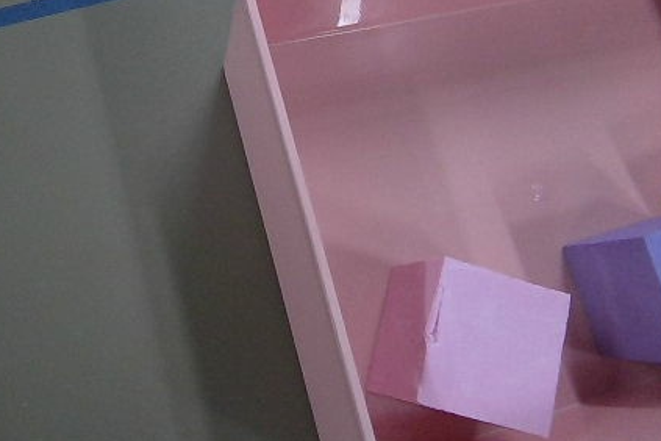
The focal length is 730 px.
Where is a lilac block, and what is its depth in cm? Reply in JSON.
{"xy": [471, 335], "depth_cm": 32.2}
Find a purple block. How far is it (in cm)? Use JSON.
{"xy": [652, 279], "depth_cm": 34.1}
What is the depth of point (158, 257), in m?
0.359
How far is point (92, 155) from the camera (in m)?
0.364
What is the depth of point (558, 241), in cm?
39.4
